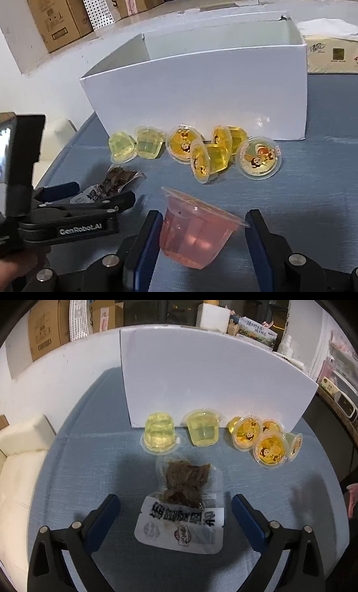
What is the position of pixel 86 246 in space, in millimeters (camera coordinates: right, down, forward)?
(-108, 110, 229)

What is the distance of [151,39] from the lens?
1.425 feet

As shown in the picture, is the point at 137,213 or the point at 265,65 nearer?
the point at 265,65

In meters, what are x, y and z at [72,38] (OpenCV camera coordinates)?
(-0.455, -0.447, 0.819)

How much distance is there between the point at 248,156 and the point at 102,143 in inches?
9.88

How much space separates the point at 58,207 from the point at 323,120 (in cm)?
32.7

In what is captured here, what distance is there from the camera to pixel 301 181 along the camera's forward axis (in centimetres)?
21.1

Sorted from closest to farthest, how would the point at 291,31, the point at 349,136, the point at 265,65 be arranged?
the point at 265,65 → the point at 349,136 → the point at 291,31

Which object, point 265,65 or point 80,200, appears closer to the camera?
point 265,65

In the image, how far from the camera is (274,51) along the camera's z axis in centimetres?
19.1

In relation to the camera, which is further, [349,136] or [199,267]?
[349,136]

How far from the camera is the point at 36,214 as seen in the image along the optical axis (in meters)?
0.156

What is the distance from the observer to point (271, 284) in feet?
0.205

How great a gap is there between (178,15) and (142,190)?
0.443m

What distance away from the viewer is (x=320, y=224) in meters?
0.170

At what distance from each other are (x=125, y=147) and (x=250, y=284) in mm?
240

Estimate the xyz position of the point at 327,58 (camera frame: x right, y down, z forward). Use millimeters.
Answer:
(259, -161, 328)

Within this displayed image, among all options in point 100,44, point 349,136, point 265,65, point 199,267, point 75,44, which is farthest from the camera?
point 75,44

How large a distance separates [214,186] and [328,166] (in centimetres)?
12.9

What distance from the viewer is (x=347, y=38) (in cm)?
28.8

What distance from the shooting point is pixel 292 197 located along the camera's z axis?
20.2 centimetres

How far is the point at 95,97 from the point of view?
30.3 centimetres

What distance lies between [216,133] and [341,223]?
6.64 inches
